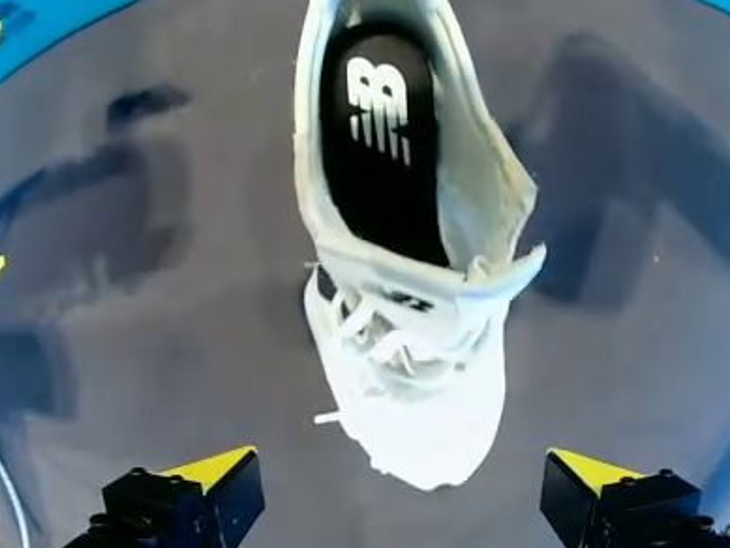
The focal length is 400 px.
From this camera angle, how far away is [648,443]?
26.3 cm

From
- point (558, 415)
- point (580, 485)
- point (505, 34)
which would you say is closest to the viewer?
point (580, 485)

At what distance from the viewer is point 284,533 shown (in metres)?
0.28

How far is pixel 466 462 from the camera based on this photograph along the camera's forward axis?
0.20 m

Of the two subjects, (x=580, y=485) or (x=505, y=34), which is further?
(x=505, y=34)

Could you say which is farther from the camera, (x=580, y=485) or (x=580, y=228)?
(x=580, y=228)

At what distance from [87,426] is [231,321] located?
19.0 centimetres

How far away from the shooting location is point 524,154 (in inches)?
9.11

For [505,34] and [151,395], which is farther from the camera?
[151,395]

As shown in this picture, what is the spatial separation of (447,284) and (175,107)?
0.22 meters

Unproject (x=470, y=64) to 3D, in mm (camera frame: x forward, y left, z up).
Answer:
(141, -40, 87)

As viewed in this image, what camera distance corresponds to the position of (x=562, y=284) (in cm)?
24.3

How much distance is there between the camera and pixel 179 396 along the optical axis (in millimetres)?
261

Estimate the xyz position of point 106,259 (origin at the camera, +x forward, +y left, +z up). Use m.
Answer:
(0.246, 0.191, 0.015)

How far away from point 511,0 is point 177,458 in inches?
16.71

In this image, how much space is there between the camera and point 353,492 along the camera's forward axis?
0.27 m

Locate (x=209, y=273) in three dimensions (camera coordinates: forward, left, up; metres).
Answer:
(0.246, 0.102, 0.002)

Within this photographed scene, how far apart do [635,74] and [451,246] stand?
207mm

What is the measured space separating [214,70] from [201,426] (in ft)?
0.83

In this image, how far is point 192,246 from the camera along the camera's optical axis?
0.800ft

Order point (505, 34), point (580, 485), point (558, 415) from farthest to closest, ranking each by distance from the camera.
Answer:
point (558, 415) → point (505, 34) → point (580, 485)

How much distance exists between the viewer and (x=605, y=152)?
0.750 ft
